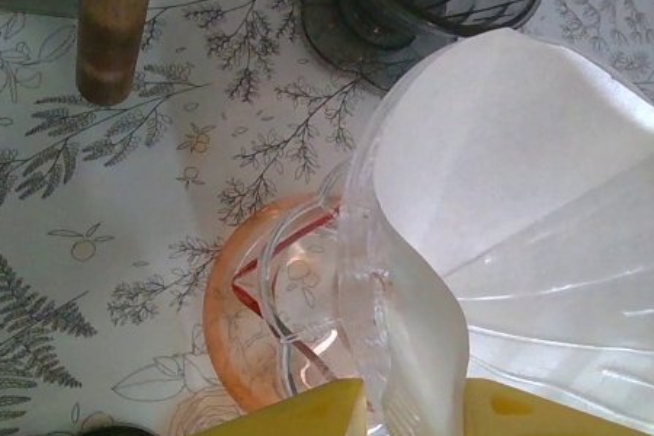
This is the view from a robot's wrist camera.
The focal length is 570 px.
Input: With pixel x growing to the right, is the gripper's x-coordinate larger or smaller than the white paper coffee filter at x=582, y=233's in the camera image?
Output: smaller
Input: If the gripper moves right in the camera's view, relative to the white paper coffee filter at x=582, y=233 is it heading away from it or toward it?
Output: toward it
